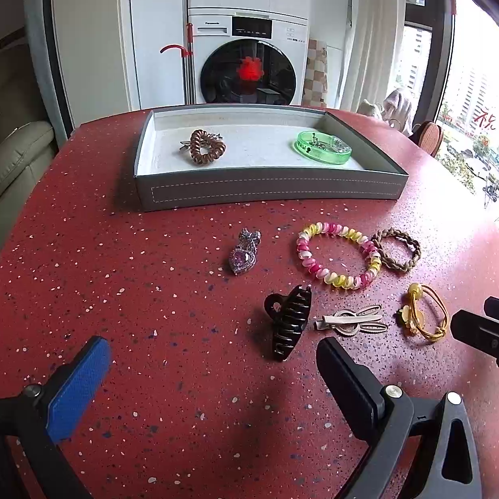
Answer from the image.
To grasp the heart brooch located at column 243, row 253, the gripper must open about 0.7 in.
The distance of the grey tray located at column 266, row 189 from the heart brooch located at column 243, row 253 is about 3.0 in.
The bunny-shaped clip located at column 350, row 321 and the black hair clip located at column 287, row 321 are 2.0 in apart.
